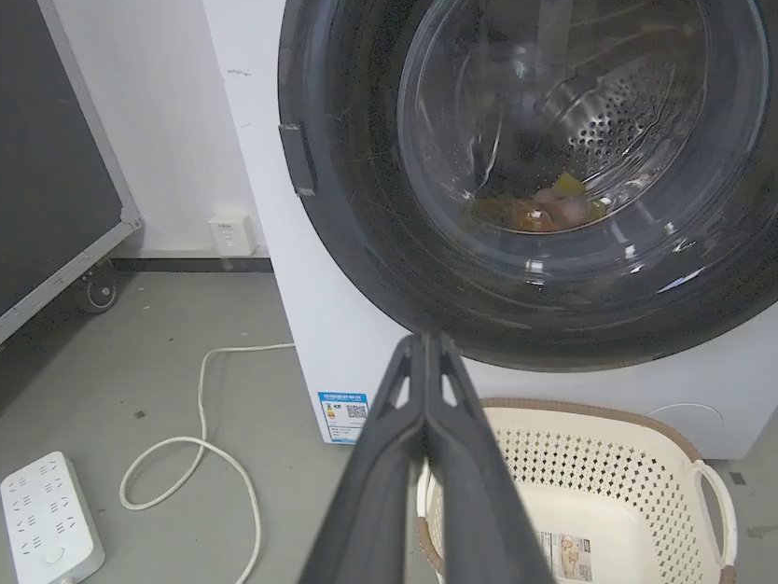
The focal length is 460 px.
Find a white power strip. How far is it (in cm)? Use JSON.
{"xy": [50, 527], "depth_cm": 61.8}
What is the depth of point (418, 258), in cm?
46.3
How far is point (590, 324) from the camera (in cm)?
47.0
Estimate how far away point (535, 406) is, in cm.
58.4
